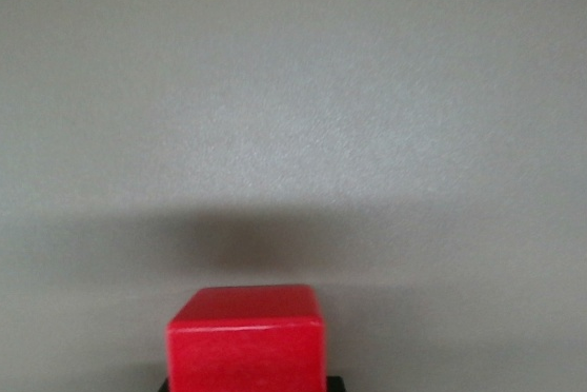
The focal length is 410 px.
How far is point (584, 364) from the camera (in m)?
0.17
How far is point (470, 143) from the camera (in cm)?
15.6
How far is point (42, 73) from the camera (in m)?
0.15
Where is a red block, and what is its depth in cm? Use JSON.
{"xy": [247, 346], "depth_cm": 12.5}
